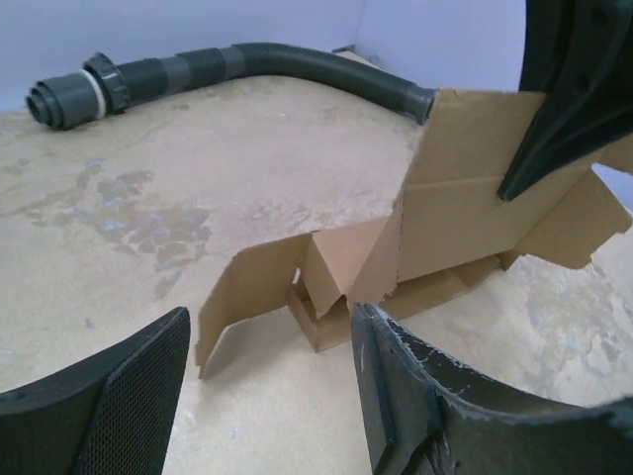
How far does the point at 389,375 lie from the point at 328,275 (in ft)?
0.600

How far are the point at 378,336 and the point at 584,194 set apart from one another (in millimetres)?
267

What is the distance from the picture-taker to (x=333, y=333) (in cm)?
33.6

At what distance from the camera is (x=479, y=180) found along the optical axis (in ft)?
0.790

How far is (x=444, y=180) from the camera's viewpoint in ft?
0.732

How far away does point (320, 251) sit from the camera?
11.27 inches

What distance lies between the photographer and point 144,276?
350mm

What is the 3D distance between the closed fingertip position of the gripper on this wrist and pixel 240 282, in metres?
0.148

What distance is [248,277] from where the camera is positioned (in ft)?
0.958

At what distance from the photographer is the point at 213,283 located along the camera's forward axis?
14.15 inches

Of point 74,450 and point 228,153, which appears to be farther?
point 228,153

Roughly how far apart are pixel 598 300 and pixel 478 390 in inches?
17.48

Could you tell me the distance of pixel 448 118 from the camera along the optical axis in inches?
7.53

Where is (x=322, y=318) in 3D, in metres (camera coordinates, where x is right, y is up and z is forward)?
(0.005, -0.062, 0.329)

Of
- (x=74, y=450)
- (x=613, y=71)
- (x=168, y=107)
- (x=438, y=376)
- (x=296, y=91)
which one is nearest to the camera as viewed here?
(x=74, y=450)

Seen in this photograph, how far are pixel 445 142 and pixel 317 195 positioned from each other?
0.921 ft

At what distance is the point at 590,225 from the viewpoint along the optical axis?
31.4 centimetres

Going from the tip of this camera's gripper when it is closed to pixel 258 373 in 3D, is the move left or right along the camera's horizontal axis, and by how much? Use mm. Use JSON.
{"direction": "left", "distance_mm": 28}

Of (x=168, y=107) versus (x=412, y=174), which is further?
(x=168, y=107)

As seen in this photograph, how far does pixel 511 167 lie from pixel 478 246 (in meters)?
0.079

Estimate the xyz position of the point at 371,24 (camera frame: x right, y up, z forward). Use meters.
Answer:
(0.108, 0.420, 0.843)

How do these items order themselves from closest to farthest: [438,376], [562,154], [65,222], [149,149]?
[438,376]
[562,154]
[65,222]
[149,149]

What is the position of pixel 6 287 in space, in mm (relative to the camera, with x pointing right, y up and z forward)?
(-240, -39, 316)

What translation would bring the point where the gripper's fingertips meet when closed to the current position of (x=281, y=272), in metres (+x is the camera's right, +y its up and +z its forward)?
(-0.012, 0.000, 0.161)

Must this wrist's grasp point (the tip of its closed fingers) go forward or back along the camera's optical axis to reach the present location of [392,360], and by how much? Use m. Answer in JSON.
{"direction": "back", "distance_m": 0.046}

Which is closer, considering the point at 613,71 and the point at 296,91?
the point at 613,71

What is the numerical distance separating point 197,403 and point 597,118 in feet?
0.955
